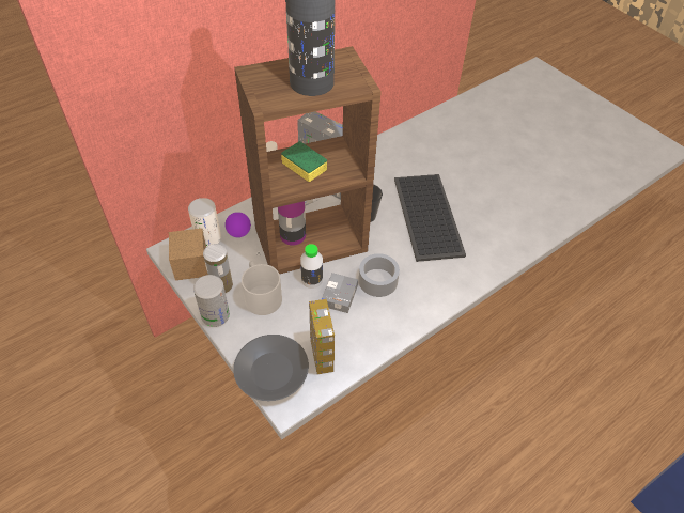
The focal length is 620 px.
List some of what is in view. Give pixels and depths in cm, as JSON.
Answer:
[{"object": "bottle", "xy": [292, 223], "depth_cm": 152.1}, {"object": "plate", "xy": [270, 368], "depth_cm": 137.3}, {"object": "box", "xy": [322, 336], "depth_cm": 125.2}]

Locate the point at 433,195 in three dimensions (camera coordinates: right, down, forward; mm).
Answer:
(253, -170, 1709)

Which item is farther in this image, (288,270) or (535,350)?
(535,350)

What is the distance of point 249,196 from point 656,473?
1.700m

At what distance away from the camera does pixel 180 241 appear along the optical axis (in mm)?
1499

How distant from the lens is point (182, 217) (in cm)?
207.1

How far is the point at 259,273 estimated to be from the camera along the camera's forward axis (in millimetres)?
1479

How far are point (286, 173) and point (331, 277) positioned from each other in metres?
0.278

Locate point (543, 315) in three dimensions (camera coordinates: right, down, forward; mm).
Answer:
(816, 240, 2502)

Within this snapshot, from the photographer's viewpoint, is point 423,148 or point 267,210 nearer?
point 267,210

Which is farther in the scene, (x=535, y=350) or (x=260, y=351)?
(x=535, y=350)

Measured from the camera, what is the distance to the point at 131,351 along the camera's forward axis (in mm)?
2360

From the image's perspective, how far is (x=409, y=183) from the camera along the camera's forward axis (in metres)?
1.737

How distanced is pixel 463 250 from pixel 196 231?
0.676m

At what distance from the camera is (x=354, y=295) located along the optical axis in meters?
1.506

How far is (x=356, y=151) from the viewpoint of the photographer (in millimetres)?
1414

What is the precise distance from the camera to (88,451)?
211.0 centimetres

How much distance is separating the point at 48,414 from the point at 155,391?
0.372m
